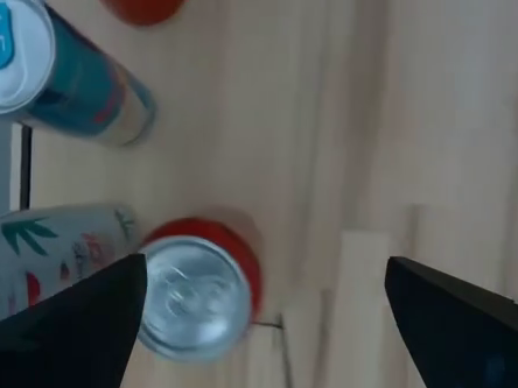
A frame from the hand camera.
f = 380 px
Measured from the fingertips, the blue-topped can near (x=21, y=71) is 5 in away.
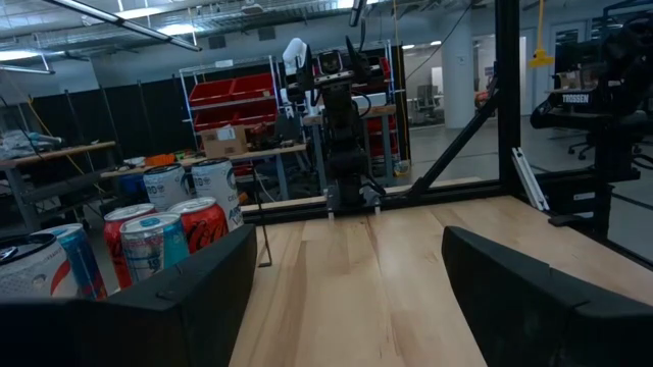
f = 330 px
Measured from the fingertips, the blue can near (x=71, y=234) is 12 in away.
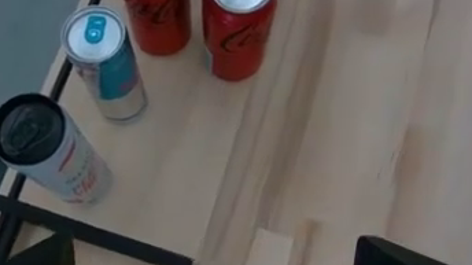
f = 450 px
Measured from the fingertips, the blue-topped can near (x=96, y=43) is 11 in away.
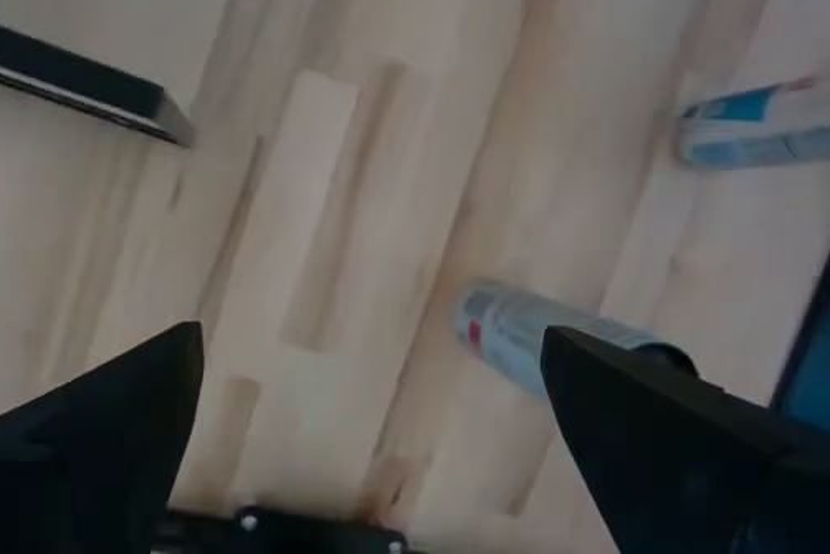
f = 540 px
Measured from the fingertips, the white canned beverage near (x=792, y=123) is 14 in away.
